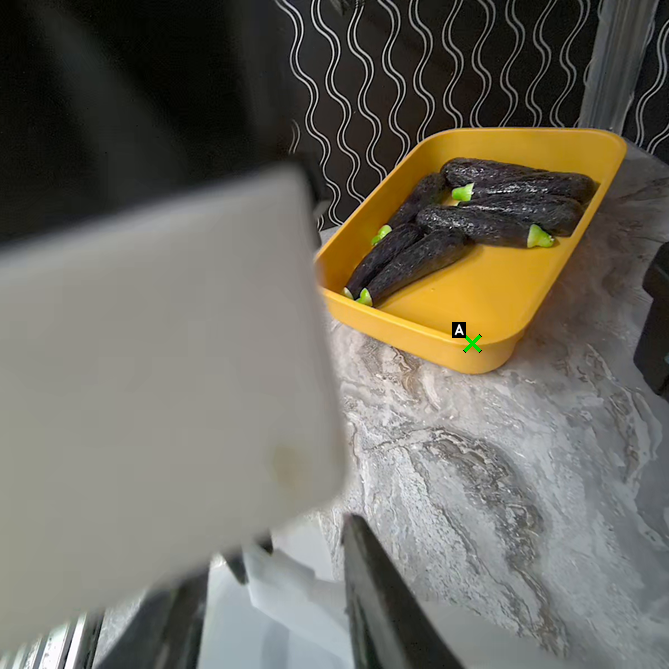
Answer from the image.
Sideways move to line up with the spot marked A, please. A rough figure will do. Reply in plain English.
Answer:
The TCP must translate sideways to align with the spot marked A, by 17 cm to the right.
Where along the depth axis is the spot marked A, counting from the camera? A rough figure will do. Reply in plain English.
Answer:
From the lens, the spot marked A is about 34 cm away.
